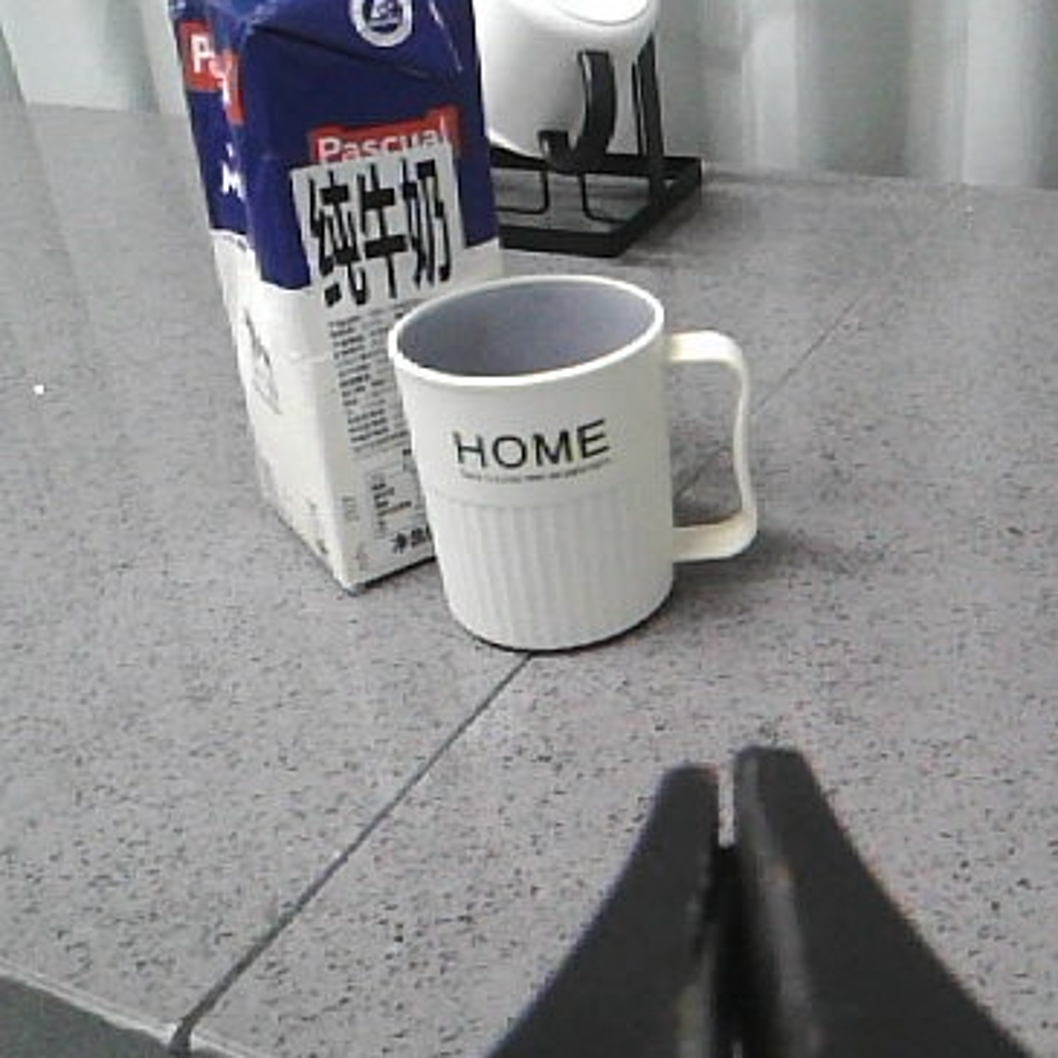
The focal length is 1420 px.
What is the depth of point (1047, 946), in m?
0.340
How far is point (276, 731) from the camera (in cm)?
42.3
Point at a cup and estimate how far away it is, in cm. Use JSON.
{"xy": [560, 384], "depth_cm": 39.9}
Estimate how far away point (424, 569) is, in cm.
49.5
